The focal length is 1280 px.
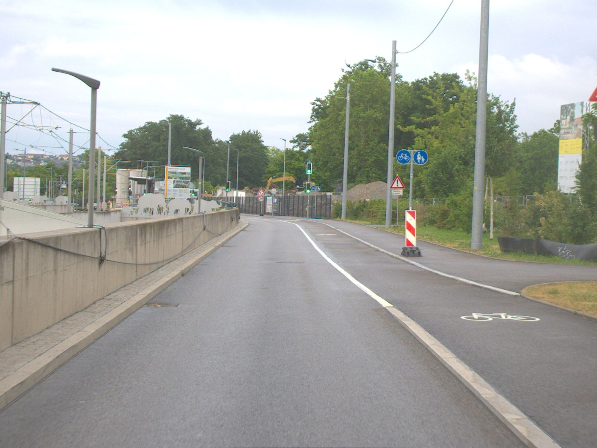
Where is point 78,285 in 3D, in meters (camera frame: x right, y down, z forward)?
(-2.56, 0.71, 14.88)

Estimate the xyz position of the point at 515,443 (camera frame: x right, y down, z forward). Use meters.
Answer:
(1.41, 1.42, 8.33)

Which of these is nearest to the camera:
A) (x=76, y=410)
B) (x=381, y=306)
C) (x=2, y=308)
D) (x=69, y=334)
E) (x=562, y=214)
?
(x=76, y=410)

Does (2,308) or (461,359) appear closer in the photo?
(2,308)

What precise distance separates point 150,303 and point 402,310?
355 centimetres

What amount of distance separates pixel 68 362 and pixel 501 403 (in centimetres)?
408

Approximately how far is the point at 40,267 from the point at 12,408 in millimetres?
3597

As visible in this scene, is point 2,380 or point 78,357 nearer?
point 2,380

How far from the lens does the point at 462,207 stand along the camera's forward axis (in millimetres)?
64957

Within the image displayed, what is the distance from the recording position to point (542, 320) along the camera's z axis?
1604 centimetres

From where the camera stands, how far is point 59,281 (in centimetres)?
1365

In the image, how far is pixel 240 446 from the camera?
26.1 feet

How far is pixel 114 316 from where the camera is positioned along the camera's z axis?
15362 millimetres

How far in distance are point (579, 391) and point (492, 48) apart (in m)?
31.1

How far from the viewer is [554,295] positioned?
20.4 meters

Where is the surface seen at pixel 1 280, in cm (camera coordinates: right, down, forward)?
(-256, 49, 1100)

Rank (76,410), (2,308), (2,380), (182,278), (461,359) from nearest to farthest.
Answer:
(76,410), (2,380), (2,308), (461,359), (182,278)

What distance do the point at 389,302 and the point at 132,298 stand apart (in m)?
3.99

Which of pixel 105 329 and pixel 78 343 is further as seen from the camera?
pixel 105 329

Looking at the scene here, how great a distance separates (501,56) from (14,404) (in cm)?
3282

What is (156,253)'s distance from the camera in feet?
77.3

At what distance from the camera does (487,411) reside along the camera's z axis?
937cm

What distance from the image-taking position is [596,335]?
15.0 meters
